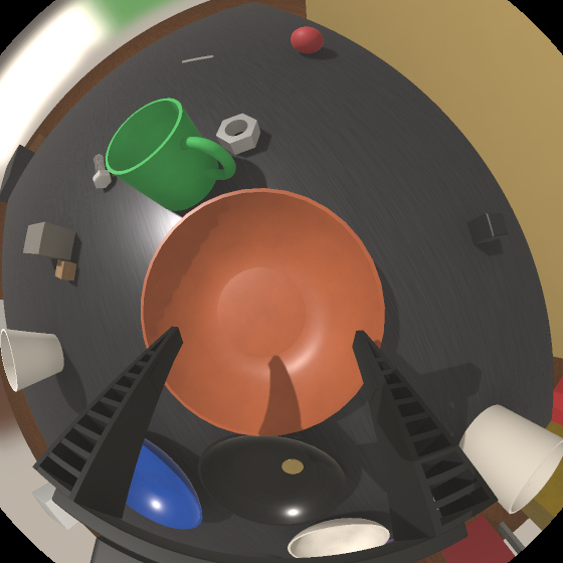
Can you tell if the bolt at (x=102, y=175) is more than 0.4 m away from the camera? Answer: No.
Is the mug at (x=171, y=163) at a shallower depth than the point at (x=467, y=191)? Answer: Yes.
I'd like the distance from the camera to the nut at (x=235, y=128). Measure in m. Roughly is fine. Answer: 0.20 m.
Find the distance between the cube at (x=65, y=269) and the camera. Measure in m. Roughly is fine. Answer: 0.20 m.
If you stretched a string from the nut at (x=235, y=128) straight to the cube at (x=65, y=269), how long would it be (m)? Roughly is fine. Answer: 0.28 m.
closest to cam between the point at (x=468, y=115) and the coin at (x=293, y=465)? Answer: The coin at (x=293, y=465).
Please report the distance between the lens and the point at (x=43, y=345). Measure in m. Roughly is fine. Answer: 0.18 m.
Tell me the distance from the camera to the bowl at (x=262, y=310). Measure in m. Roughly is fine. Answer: 0.19 m.
